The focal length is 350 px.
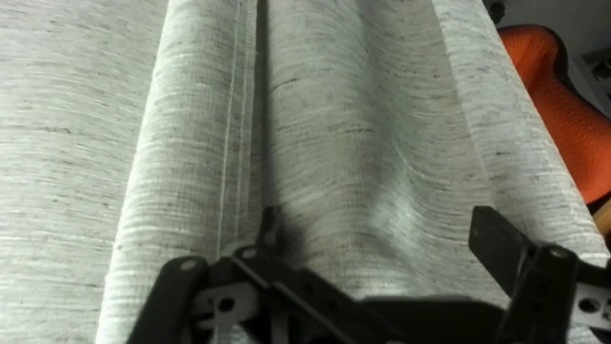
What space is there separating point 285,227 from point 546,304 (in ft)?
0.320

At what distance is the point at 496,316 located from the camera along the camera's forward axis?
8.9cm

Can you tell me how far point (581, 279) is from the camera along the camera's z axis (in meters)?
0.107

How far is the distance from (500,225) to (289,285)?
0.305 ft

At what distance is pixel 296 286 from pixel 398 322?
2.7 cm

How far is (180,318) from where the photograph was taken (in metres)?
0.086

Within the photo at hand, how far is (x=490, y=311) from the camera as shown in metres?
0.091

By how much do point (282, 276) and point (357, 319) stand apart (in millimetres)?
26

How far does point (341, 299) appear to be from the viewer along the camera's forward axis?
87 millimetres

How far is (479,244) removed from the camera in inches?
6.00

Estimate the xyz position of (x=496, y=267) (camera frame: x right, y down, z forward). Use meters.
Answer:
(0.075, 0.037, 0.139)

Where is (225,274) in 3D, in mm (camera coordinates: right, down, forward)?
(-26, 32, 112)

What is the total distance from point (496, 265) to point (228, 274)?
10.4cm

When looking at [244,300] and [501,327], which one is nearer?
[501,327]

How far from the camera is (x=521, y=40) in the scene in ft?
3.367

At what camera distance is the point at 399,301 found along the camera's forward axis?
9.6cm

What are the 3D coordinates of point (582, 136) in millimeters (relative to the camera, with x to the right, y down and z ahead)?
(795, -105, 1013)

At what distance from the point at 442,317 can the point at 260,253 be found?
5.7 cm

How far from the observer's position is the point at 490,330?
85 mm
